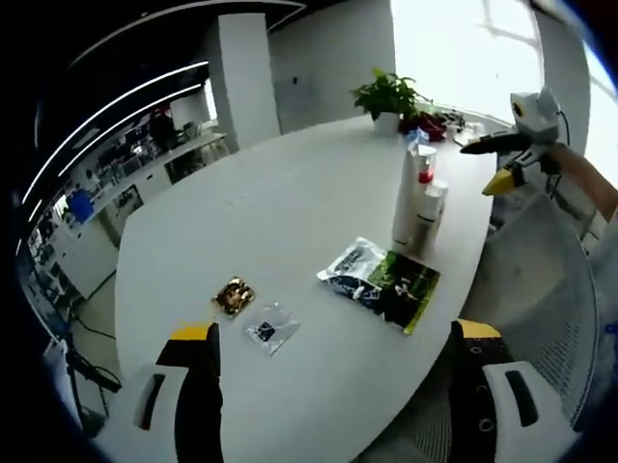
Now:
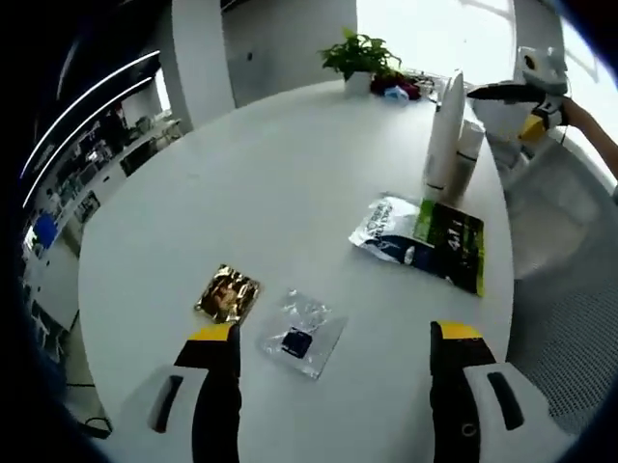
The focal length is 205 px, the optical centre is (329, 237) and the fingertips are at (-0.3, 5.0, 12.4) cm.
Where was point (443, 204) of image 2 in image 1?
[406, 255]
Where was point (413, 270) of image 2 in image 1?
[358, 304]
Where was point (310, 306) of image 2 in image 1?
[282, 311]
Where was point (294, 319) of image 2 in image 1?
[270, 317]
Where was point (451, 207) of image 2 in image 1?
[412, 259]
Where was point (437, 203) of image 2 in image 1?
[400, 254]
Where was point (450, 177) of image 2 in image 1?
[413, 234]
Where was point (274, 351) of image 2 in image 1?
[251, 334]
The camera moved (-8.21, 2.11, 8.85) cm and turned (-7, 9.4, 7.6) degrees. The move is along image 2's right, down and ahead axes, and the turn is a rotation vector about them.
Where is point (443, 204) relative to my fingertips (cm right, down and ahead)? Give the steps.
Match in image 1: (406, 255)
Lens distortion: too large to triangulate
Depth ≈ 24.7 cm
Right of the camera ≈ 15.6 cm
Down from the camera ≈ -4.6 cm
From the fingertips = (right, down, depth) - fingertips = (15.6, -4.6, 24.7) - (-0.3, 5.0, 12.4) = (15.9, -9.6, 12.3) cm
Between the fingers? no
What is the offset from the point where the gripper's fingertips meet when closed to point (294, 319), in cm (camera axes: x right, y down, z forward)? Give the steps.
Match in image 1: (270, 317)
Lens distortion: too large to triangulate
Depth ≈ 17.0 cm
Right of the camera ≈ -3.1 cm
Down from the camera ≈ 7.3 cm
From the fingertips = (right, down, depth) - fingertips = (-3.1, 7.3, 17.0) - (-0.3, 5.0, 12.4) = (-2.8, 2.3, 4.6) cm
Between the fingers? no
